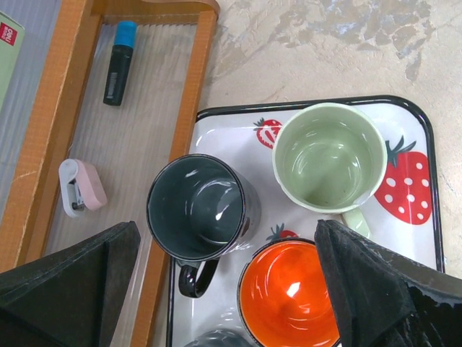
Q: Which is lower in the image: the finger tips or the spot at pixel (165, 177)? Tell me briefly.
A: In the image, the finger tips appear lower than the spot at pixel (165, 177).
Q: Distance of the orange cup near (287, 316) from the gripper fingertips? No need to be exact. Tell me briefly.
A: Looks like 20 centimetres.
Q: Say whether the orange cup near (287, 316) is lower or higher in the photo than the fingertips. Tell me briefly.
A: The orange cup near (287, 316) is lower in the photo.
